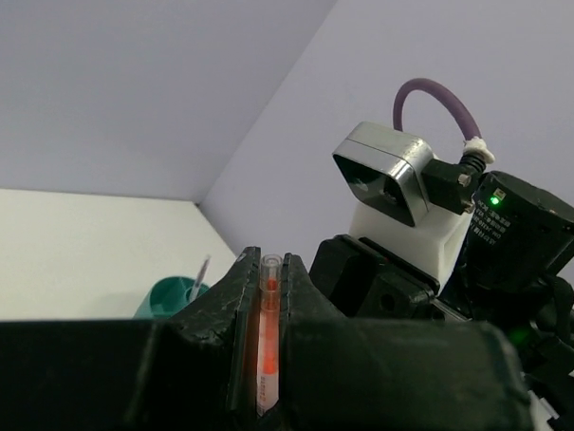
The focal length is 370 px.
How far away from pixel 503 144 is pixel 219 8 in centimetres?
56.7

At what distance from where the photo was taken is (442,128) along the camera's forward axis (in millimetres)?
720

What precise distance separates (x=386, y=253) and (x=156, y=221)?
738mm

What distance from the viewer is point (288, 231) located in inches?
35.54

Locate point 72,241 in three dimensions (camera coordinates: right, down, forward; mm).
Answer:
(-367, 45, 634)

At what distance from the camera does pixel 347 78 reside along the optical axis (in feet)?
2.73

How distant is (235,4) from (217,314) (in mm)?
725

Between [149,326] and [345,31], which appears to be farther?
[345,31]

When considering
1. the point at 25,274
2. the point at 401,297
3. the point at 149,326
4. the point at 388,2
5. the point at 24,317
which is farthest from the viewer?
the point at 388,2

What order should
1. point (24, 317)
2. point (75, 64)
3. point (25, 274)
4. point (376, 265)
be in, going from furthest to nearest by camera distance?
point (75, 64), point (25, 274), point (24, 317), point (376, 265)

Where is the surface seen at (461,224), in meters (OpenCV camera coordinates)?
(0.077, 0.004, 0.164)

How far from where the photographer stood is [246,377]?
7.2 cm

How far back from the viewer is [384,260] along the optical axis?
178 millimetres

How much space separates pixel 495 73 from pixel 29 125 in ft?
2.67

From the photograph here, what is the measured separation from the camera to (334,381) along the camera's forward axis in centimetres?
3.1

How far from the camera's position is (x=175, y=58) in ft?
2.23

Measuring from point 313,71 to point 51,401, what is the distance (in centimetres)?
92.4

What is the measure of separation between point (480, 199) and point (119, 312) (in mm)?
552

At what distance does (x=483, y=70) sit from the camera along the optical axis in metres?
0.69

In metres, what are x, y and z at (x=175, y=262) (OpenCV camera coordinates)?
(-0.231, 0.097, 0.768)

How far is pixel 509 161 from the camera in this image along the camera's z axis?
663 millimetres

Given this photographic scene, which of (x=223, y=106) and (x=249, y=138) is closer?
(x=223, y=106)

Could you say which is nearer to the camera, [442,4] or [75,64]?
[75,64]
